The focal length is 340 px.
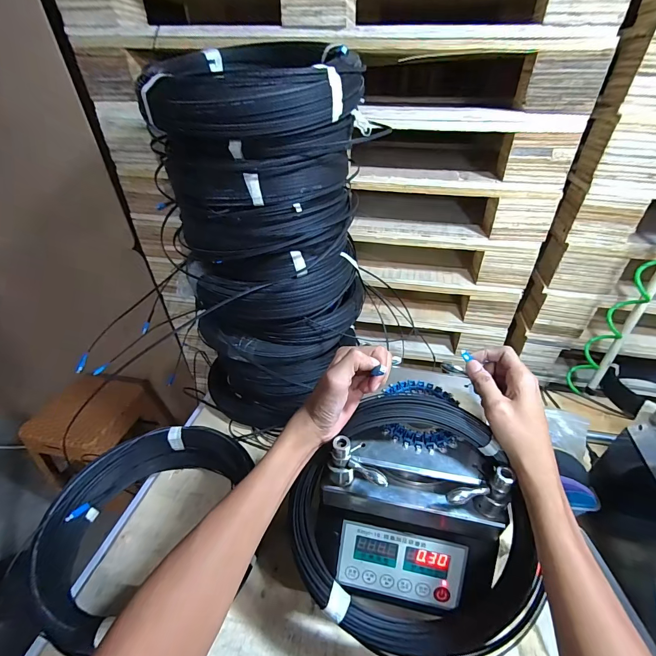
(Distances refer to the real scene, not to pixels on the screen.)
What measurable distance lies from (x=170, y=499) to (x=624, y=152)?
1.065 m

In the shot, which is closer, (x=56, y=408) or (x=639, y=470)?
(x=639, y=470)

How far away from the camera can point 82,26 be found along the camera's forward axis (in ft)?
2.438

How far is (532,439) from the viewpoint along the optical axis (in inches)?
12.61

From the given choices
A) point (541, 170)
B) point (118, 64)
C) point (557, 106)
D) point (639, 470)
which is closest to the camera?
point (639, 470)

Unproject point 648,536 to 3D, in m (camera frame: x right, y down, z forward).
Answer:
(0.474, 0.308, 0.453)

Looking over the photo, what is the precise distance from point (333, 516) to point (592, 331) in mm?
865

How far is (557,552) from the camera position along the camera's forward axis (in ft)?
0.904

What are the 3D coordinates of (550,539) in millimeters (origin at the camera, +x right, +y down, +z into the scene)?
(202, 191, 282)

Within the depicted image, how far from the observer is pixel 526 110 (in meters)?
0.634

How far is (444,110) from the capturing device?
2.215 ft

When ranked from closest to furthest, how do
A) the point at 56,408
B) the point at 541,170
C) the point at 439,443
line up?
the point at 439,443, the point at 541,170, the point at 56,408

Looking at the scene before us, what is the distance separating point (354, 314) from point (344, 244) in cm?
14.1

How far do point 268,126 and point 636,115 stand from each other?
64.7cm

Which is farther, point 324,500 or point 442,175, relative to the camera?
point 442,175

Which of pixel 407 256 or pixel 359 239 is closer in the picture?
pixel 359 239

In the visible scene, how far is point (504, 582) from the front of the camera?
0.369 meters

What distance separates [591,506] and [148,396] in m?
1.416

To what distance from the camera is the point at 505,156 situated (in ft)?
2.265

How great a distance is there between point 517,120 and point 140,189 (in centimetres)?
90.5

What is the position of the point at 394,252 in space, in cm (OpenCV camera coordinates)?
(19.0, -20.8, 94.6)

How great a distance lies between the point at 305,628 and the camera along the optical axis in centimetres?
45.9

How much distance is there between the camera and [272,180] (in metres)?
0.509
